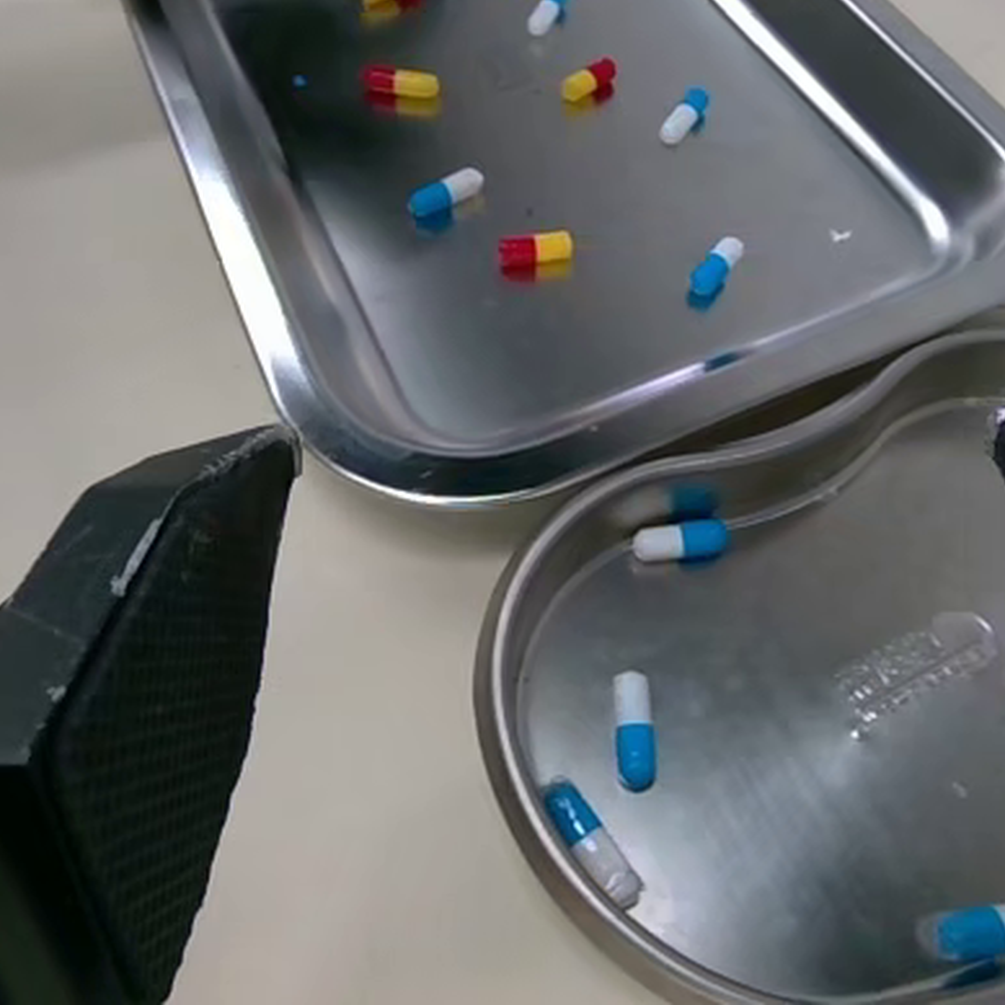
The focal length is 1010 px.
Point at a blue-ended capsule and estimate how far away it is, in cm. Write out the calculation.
Pixel: (685, 541)
Edges: (633, 544), (726, 538)
Size in pixels = sqrt((726 - 633)^2 + (544 - 538)^2) = 93 px
Actual size: about 2.0 cm
Depth = focal length * actual size / size in pixels = 1010 * 2.0 / 93 = 21.7 cm
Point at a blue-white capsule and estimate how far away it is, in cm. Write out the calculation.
Pixel: (634, 706)
Edges: (632, 672), (637, 791)
Size in pixels = sqrt((637 - 632)^2 + (791 - 672)^2) = 119 px
Actual size: about 2.2 cm
Depth = focal length * actual size / size in pixels = 1010 * 2.2 / 119 = 18.7 cm
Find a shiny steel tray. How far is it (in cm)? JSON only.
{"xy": [892, 205], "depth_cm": 28.3}
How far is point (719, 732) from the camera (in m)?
0.20
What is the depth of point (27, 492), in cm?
22.5
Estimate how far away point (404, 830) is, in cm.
18.4
